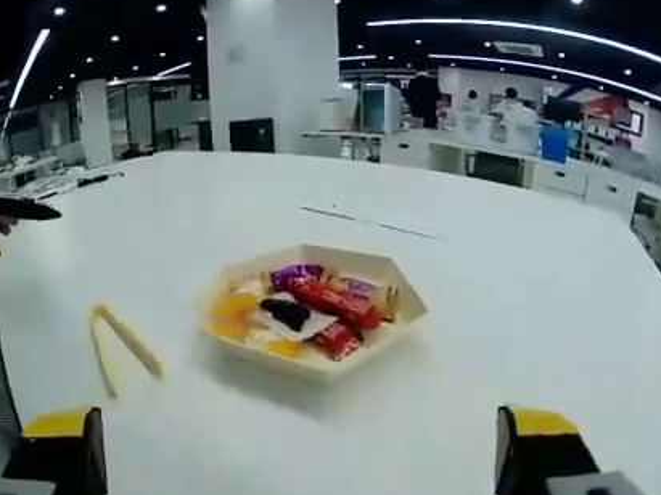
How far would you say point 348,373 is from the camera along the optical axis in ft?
0.857

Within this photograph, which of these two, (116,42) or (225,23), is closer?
(225,23)

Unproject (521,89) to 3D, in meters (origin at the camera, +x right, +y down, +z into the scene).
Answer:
(4.004, -3.282, 5.647)

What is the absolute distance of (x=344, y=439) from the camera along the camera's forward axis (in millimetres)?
200

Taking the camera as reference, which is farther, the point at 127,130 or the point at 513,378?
the point at 127,130

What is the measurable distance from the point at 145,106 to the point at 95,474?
653.6cm

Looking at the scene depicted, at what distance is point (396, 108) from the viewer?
2490 mm

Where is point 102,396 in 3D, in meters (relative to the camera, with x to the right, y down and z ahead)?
(-0.185, 0.121, 0.212)

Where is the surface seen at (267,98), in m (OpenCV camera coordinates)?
(-0.569, -1.418, 2.959)

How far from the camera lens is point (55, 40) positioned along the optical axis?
117.43 inches

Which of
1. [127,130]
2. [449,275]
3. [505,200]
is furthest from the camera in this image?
[127,130]

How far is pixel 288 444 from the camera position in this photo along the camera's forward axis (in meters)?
0.195

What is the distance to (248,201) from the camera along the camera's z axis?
2.420ft

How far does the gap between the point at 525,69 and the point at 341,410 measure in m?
7.599

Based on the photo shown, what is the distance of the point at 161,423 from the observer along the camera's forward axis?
0.200 m

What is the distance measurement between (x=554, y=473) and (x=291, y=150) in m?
3.322

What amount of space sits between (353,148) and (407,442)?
3708 millimetres

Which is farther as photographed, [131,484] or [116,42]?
[116,42]

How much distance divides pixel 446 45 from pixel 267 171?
246.98 inches

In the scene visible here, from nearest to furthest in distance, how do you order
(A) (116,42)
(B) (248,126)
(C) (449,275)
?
(C) (449,275) < (B) (248,126) < (A) (116,42)

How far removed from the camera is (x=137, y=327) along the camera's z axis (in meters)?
0.305

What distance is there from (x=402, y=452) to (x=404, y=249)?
33.5 cm

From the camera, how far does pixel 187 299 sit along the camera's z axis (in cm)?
35.9
